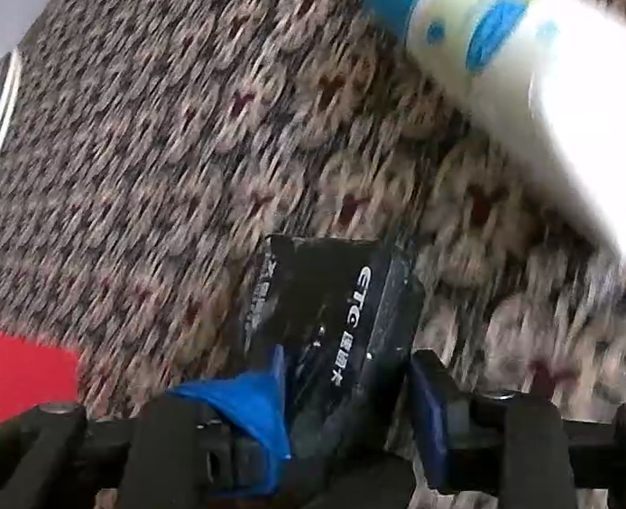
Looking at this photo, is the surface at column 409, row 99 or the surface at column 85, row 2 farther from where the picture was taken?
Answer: The surface at column 85, row 2.
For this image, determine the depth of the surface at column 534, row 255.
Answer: 16.0 cm.
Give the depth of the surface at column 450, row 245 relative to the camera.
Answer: 18.1 cm.
